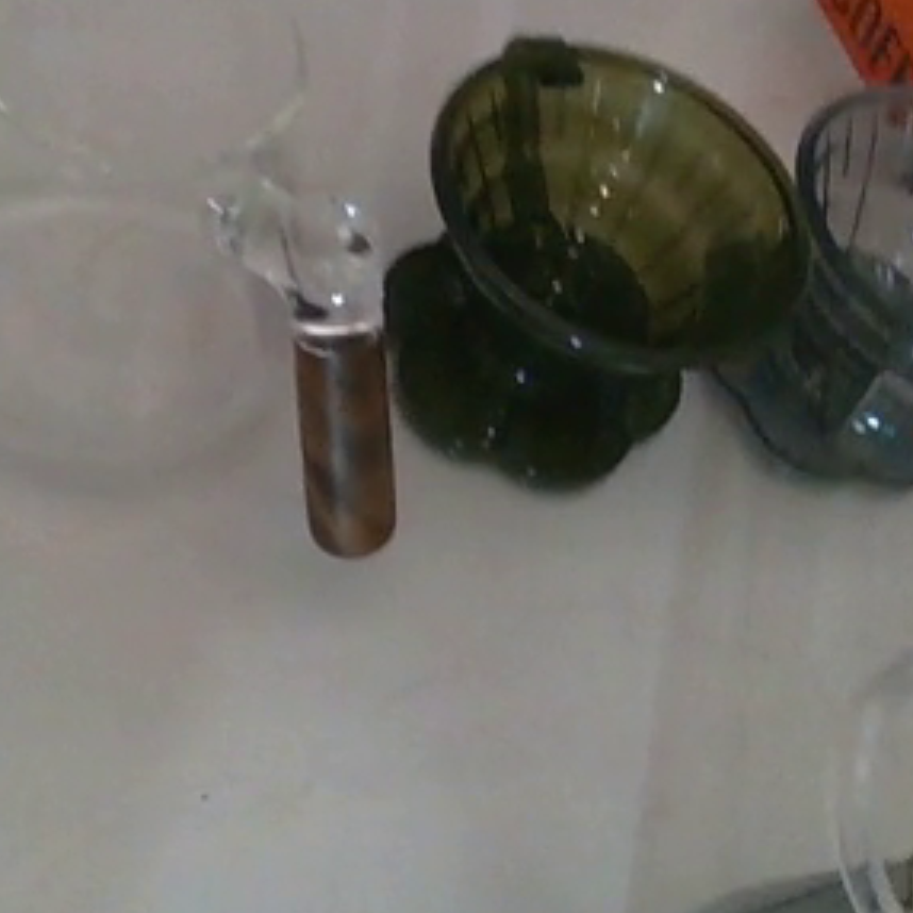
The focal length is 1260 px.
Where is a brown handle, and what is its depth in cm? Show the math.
Location: (343, 368)
Endpoints: (300, 448), (390, 442)
Apparent span = √((390 − 300)² + (448 − 442)²) = 90 px
Actual span ≈ 2.1 cm
Depth = focal length × actual span ÷ apparent span = 1260 × 2.1 ÷ 90 = 29.4 cm
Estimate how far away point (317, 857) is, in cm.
29.8
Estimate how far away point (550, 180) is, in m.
0.374
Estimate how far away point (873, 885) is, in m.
0.228
